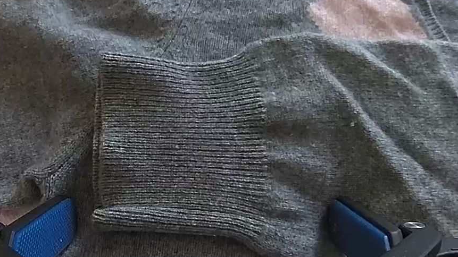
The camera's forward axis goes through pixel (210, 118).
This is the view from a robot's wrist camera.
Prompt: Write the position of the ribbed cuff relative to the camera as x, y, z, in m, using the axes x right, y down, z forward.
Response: (-0.008, 0.008, 0.147)

